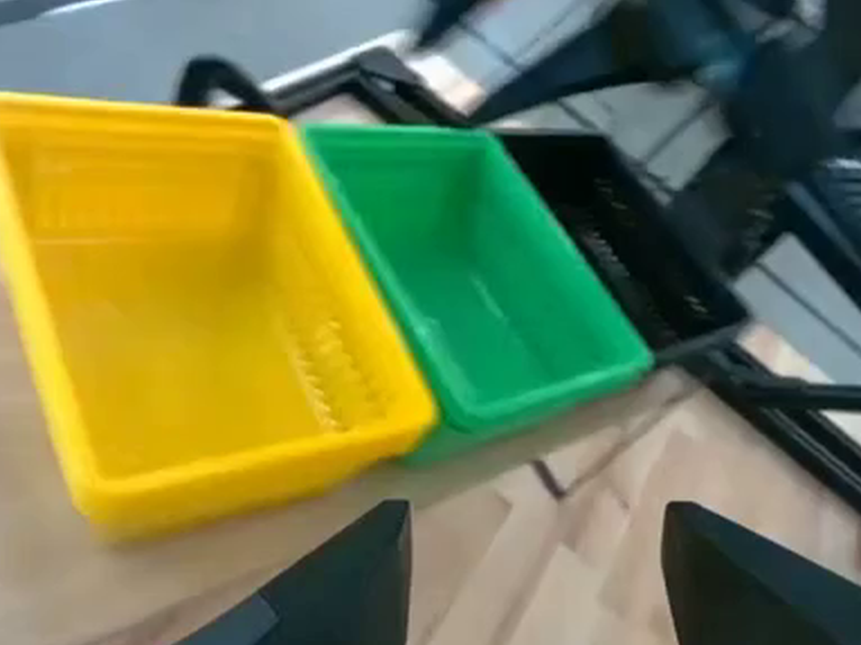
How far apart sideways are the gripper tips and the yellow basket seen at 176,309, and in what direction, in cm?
left by 13.8
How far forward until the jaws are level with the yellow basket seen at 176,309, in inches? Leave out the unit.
8.2
